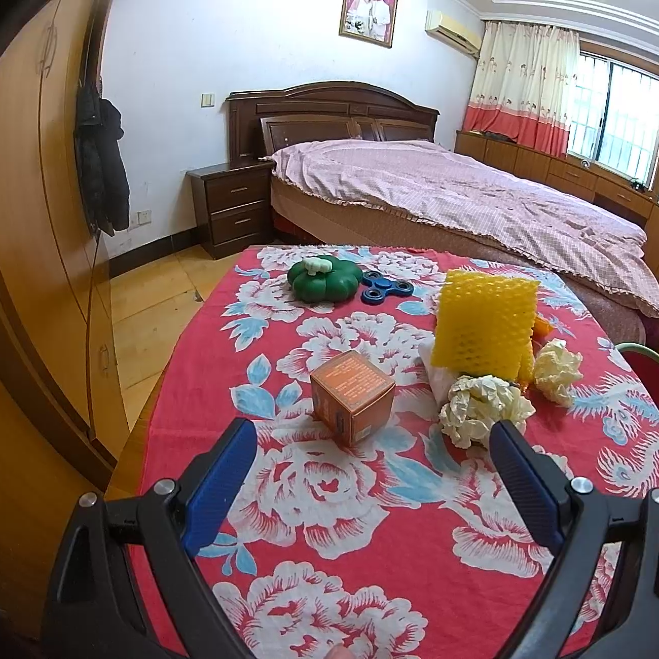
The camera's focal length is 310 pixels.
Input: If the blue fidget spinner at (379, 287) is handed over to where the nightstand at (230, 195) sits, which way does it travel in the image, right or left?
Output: left
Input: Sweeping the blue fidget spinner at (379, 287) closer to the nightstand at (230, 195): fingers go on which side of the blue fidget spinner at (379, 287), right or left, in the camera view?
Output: right
